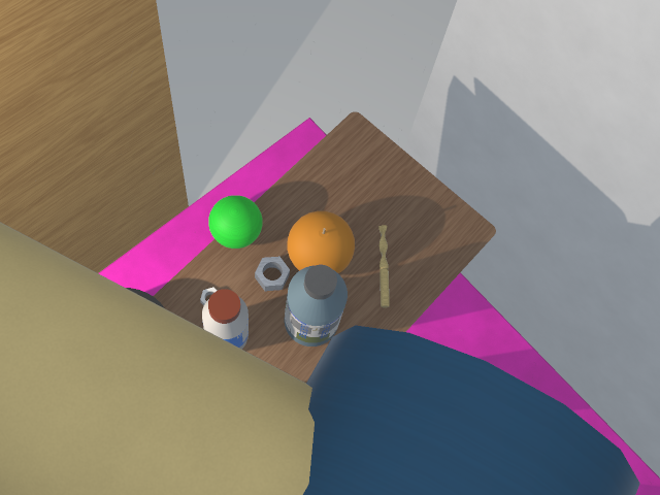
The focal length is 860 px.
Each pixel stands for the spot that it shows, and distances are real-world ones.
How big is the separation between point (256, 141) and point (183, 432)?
1.759m

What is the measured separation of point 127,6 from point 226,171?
765 millimetres

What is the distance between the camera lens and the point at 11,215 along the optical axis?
135.8 centimetres

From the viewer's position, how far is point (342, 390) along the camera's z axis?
8.58 inches

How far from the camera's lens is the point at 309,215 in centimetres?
90.1

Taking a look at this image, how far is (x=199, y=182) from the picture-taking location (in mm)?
1894

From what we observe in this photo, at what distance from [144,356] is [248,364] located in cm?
2.8

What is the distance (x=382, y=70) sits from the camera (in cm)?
204.0

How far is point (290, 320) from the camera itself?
0.862 meters

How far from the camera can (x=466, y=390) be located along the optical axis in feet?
0.664

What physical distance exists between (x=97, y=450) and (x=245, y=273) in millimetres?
721

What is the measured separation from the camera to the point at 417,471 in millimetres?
195

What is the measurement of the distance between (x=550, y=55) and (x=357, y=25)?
44.18 inches

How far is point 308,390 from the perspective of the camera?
0.760 feet

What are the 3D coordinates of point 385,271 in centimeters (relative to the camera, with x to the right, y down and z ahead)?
(6.0, 2.6, 93.4)

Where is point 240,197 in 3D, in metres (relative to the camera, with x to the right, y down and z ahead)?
(-0.093, -0.052, 0.909)

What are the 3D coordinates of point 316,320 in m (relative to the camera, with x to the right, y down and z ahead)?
(-0.013, 0.069, 0.821)
